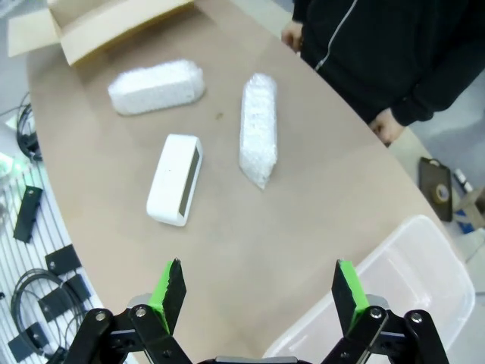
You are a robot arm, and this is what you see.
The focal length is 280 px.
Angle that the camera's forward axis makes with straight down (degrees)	20 deg
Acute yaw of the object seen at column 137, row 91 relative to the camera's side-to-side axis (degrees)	11 deg
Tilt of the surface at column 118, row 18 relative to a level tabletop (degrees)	0 deg
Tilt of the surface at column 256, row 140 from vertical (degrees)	86 deg
